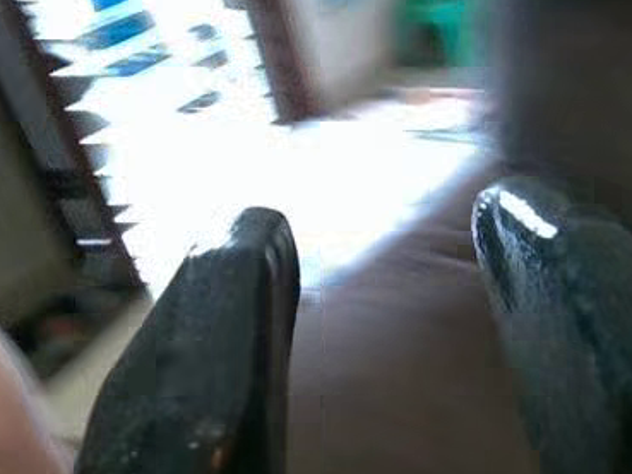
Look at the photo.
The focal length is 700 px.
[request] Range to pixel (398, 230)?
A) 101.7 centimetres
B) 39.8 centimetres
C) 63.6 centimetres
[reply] C) 63.6 centimetres
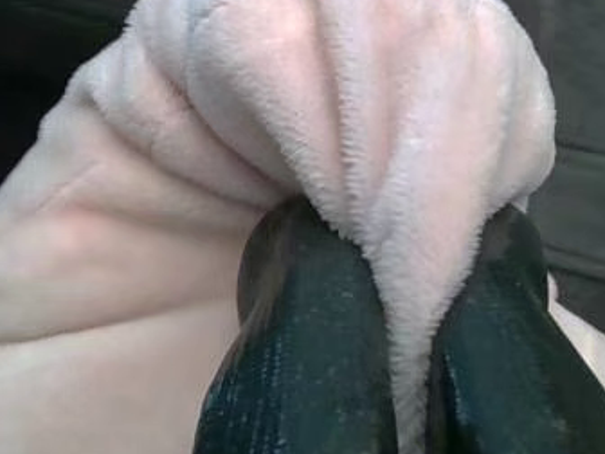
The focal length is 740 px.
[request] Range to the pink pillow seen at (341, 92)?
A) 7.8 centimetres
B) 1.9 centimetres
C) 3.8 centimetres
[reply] A) 7.8 centimetres
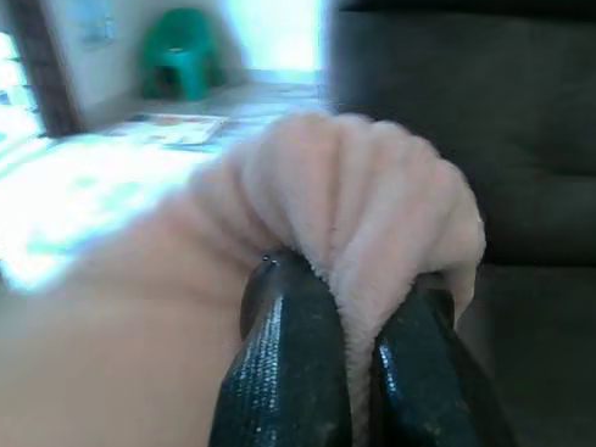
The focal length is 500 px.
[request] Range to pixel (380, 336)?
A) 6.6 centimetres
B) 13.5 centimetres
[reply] A) 6.6 centimetres
